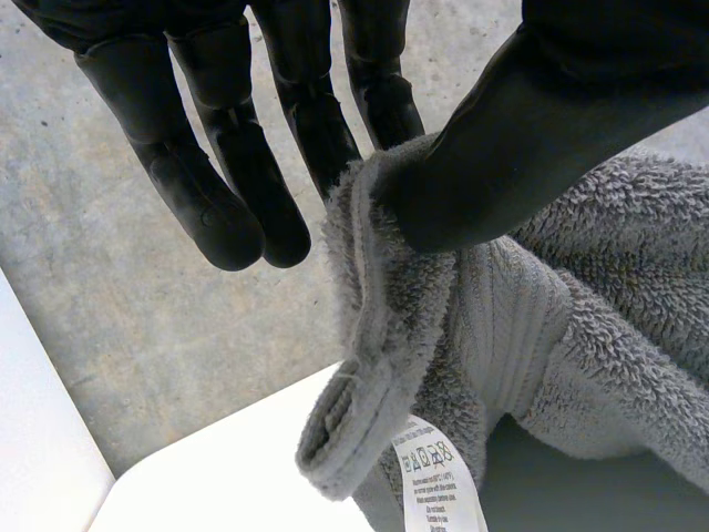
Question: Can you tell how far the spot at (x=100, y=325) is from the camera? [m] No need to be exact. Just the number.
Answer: 0.59

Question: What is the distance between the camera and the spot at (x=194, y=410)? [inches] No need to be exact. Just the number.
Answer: 25

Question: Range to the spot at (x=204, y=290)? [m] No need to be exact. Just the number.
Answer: 0.62

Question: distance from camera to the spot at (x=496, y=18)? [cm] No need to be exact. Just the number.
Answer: 72

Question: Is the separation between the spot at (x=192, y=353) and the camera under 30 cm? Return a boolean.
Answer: false

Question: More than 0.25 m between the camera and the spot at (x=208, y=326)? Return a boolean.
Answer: true

